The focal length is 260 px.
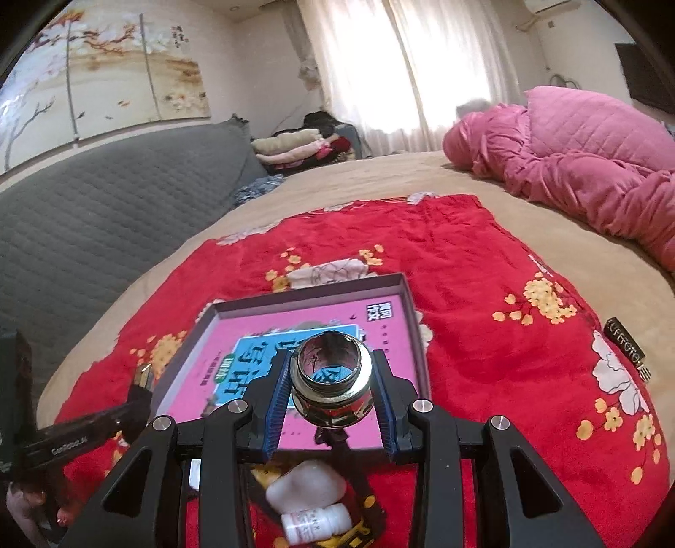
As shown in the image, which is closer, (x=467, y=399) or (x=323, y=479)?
(x=323, y=479)

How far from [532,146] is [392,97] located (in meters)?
2.16

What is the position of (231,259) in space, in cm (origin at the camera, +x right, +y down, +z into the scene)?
(-24.7, -7.3, 59.9)

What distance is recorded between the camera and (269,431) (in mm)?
72

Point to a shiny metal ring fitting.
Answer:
[333,379]

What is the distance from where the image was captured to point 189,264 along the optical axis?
0.66 m

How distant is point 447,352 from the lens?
0.801ft

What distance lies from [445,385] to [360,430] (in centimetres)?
8.8

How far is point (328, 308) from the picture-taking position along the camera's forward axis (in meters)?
0.35

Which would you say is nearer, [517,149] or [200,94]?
[517,149]

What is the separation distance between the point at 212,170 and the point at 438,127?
7.404 ft

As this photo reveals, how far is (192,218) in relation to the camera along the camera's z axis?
1.05 m

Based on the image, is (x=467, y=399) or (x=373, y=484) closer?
(x=373, y=484)

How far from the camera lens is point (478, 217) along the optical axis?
476 mm

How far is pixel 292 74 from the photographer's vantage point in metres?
2.06

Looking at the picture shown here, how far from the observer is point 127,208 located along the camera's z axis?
0.71 metres

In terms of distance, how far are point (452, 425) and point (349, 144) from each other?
8.419ft

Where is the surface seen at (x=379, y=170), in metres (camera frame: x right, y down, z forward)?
(0.229, -0.585, 1.173)
